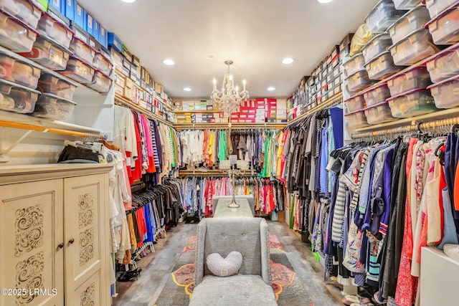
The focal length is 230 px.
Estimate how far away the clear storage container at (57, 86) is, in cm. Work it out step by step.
Edge pixels: (38, 80), (74, 93)
Real span ≈ 25.8 cm
Span in the image = √((74 - 38)² + (93 - 80)²) = 38 px
Depth = focal length × real span / span in the image = 230 × 25.8 / 38 = 156.2 cm
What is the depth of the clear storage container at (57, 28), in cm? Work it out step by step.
Edge pixels: (39, 20), (71, 40)
Real span ≈ 26.0 cm
Span in the image = √((71 - 39)² + (40 - 20)²) = 38 px
Depth = focal length × real span / span in the image = 230 × 26.0 / 38 = 157.4 cm
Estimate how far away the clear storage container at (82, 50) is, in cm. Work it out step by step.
Edge pixels: (70, 43), (94, 58)
Real span ≈ 22.7 cm
Span in the image = √((94 - 70)² + (58 - 43)²) = 28 px
Depth = focal length × real span / span in the image = 230 × 22.7 / 28 = 186.5 cm
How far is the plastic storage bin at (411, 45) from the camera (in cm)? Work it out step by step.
Edge pixels: (393, 60), (431, 38)
Real span ≈ 28.8 cm
Span in the image = √((431 - 393)² + (60 - 38)²) = 44 px
Depth = focal length × real span / span in the image = 230 × 28.8 / 44 = 150.5 cm
